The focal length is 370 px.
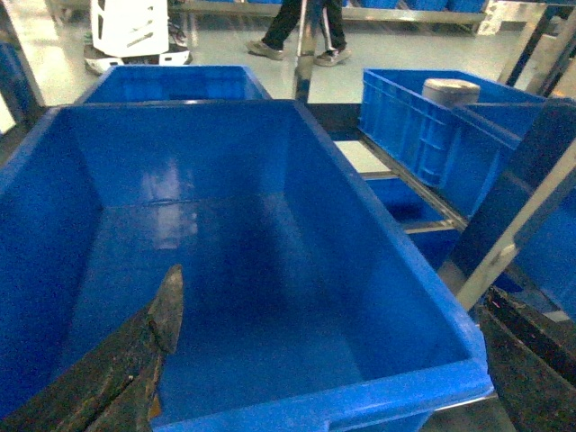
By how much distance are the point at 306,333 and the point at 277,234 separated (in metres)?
0.184

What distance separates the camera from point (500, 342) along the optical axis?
0.304 feet

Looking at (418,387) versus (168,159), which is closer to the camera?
(418,387)

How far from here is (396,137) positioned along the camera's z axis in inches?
34.21

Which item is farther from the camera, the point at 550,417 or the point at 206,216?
the point at 206,216

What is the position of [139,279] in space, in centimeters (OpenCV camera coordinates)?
(-20.6, 7.5, 48.1)

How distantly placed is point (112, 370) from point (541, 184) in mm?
323

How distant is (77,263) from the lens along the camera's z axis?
0.466m

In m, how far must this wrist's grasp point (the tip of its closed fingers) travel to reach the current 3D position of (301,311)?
0.369

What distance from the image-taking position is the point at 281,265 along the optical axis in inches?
20.53

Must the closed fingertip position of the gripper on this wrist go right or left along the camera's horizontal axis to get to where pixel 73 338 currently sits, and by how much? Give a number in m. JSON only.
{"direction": "left", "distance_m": 0.255}

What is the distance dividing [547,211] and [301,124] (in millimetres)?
337

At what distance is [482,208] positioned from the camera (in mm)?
348

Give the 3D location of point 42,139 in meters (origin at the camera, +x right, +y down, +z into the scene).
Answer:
(-0.296, -0.098, 0.425)

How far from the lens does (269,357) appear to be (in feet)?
1.330

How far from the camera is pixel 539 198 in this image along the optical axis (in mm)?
294

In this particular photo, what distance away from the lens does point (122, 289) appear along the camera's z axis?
0.466m

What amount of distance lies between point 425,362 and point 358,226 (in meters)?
0.145

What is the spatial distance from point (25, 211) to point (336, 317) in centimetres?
35.5

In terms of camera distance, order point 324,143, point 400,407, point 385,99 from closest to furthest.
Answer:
point 400,407
point 324,143
point 385,99

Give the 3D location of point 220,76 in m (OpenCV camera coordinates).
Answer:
(-0.187, -0.367, 0.908)

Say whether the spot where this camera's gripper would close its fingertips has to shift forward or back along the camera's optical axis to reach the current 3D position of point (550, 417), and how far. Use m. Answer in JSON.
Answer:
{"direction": "back", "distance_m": 0.022}

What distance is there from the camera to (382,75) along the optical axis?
101.1 cm

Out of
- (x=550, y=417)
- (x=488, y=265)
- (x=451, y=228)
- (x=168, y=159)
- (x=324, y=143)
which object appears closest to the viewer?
(x=550, y=417)

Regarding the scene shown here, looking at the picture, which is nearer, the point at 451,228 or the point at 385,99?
the point at 451,228

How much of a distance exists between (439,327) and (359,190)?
0.163 m

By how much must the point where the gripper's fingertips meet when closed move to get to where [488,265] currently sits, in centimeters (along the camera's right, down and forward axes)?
(17.7, 1.9, 25.0)
